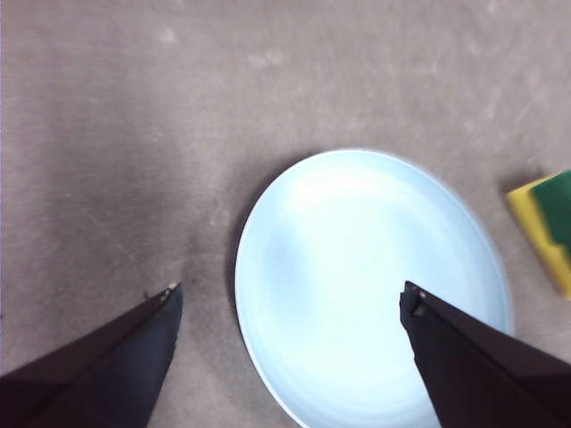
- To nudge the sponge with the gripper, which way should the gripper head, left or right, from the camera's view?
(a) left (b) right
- b
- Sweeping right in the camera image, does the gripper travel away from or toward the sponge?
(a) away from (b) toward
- b
